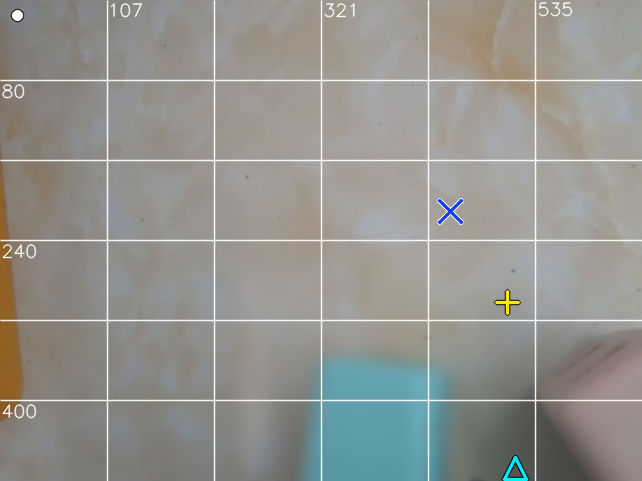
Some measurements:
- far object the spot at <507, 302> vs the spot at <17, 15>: The spot at <17, 15>.
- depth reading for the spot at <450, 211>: 0.12 meters.
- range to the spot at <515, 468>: 0.10 meters.
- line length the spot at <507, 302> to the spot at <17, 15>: 0.22 meters.
